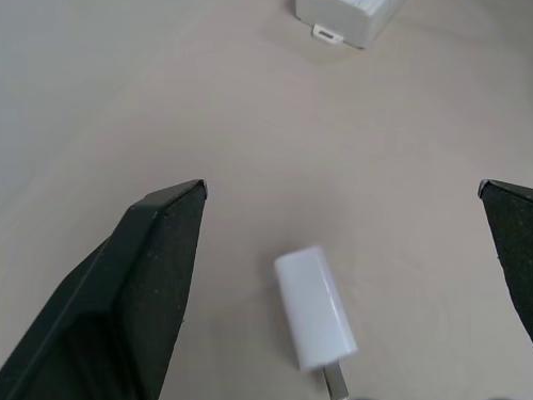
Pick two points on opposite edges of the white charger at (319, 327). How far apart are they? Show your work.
Physical size ≈ 2.4 cm
Opposite edges: (292, 335), (347, 320)
Size in pixels = √((347 − 292)² + (335 − 320)²) = 57 px
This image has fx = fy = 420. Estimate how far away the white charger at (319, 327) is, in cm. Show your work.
Distance = focal length × physical size ÷ size in pixels = 420 × 2.4 ÷ 57 = 17.7 cm
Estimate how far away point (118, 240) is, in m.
0.069
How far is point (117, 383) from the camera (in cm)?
6.4
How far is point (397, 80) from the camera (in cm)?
28.2
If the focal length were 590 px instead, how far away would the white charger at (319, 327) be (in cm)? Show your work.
Distance = focal length × physical size ÷ size in pixels = 590 × 2.4 ÷ 57 = 24.8 cm
